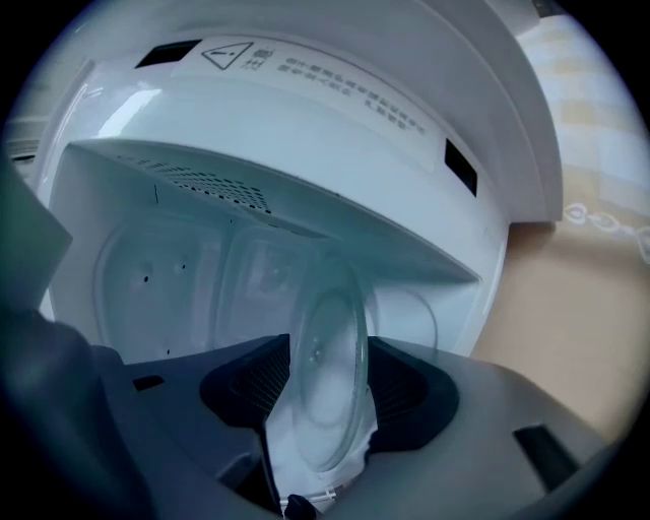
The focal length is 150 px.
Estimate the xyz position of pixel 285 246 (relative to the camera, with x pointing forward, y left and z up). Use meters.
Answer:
(0.273, 0.073, 0.029)

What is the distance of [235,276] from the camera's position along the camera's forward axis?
0.844 feet

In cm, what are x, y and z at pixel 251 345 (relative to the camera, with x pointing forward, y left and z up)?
(6.7, 3.7, -4.2)

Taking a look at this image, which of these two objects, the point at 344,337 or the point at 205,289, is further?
the point at 205,289

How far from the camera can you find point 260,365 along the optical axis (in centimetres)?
5.5

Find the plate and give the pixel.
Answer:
(323, 405)

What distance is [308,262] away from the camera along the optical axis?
29.2 cm

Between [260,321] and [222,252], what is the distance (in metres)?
0.15

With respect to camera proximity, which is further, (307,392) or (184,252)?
(307,392)

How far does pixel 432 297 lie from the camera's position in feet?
0.24

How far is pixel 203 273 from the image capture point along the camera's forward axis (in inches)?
7.63

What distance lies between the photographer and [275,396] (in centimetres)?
7.0

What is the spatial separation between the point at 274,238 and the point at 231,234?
75mm

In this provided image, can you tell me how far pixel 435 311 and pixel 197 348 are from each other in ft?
1.07

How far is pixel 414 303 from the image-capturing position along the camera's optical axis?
0.277ft

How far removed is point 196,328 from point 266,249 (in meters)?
0.18

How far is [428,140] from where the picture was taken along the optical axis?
31mm

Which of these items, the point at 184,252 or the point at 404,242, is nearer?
the point at 404,242
